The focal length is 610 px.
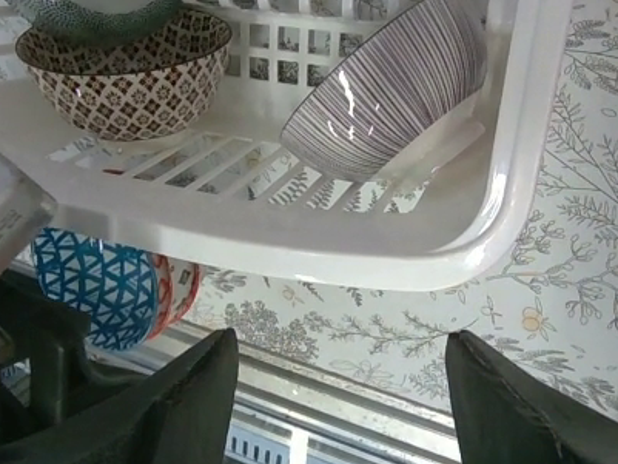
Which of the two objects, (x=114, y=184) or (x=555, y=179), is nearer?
(x=114, y=184)

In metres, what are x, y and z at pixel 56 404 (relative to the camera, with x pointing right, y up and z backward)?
(-0.101, -0.070, -0.247)

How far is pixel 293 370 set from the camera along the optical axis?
48.5cm

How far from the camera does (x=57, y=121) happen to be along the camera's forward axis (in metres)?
0.379

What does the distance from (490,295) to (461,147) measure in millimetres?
152

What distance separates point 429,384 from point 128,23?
0.311 m

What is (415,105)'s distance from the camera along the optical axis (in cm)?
24.9

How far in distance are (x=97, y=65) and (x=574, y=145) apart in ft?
0.950

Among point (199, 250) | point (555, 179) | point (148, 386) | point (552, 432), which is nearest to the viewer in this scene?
point (552, 432)

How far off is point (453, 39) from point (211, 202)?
0.138m

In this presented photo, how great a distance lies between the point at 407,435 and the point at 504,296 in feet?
0.485

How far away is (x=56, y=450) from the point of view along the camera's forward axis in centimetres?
7.1

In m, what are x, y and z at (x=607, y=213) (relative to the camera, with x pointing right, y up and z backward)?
(0.175, 0.011, -0.342)

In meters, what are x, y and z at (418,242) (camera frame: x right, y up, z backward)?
(0.045, -0.004, -0.245)

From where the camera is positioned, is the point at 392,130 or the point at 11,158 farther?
the point at 11,158

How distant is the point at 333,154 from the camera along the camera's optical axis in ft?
0.886

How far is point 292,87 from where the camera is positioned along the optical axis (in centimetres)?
38.2

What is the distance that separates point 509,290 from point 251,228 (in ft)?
0.637

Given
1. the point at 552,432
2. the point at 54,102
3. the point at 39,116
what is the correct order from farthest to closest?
the point at 39,116, the point at 54,102, the point at 552,432

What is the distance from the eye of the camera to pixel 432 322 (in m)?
0.417

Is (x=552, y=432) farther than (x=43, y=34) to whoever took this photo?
No

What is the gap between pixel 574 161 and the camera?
1.114 ft

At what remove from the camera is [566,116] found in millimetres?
332
